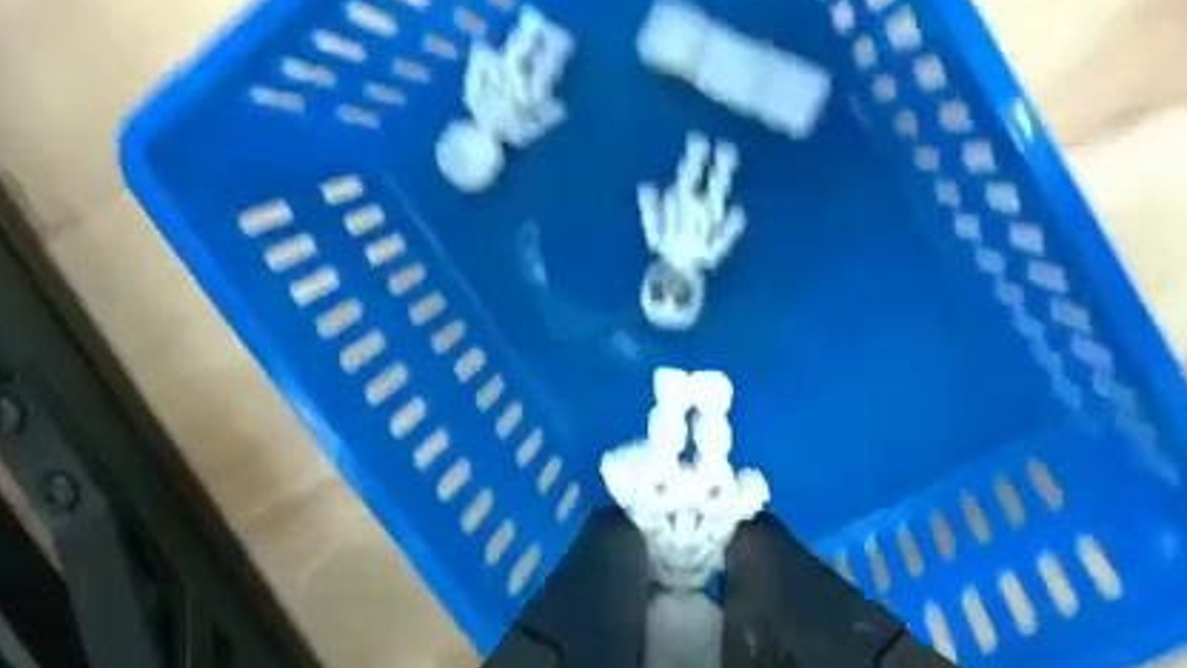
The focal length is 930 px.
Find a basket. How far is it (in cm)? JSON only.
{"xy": [980, 441], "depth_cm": 18.4}
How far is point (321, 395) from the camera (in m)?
0.149
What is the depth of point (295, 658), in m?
0.226
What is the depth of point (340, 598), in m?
0.229
